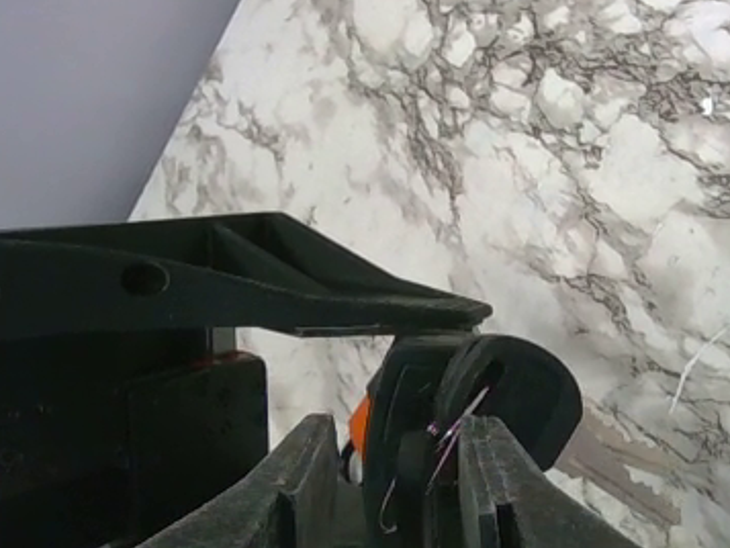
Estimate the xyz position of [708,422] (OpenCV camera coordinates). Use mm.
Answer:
(135, 58, 304)

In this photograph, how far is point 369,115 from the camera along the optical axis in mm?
526

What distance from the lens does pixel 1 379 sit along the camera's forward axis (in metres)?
0.185

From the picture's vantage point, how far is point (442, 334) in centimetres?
18.8

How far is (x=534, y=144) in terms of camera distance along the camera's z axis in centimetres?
41.2

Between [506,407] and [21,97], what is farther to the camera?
[21,97]

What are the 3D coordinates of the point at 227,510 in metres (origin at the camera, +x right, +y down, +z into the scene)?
(-0.016, 0.028, 0.096)

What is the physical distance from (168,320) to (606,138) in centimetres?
26.1

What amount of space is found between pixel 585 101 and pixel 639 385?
0.146 m

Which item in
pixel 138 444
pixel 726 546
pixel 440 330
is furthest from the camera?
pixel 726 546

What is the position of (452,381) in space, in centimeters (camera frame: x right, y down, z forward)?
(1.9, 2.3, 17.0)

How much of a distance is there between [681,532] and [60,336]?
23.8 cm

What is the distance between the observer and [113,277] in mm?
179

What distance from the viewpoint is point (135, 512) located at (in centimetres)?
21.6

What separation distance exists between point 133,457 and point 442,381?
0.089 metres

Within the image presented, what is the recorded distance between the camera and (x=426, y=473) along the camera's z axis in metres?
0.169

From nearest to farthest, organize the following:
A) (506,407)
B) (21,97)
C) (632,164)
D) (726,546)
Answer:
(506,407), (726,546), (632,164), (21,97)

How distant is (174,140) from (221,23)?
0.114m

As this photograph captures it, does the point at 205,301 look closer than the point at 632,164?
Yes

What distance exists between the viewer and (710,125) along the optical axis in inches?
13.29

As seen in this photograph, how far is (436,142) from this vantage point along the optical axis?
1.543ft

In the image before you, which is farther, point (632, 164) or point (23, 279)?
point (632, 164)

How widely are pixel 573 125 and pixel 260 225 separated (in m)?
0.218
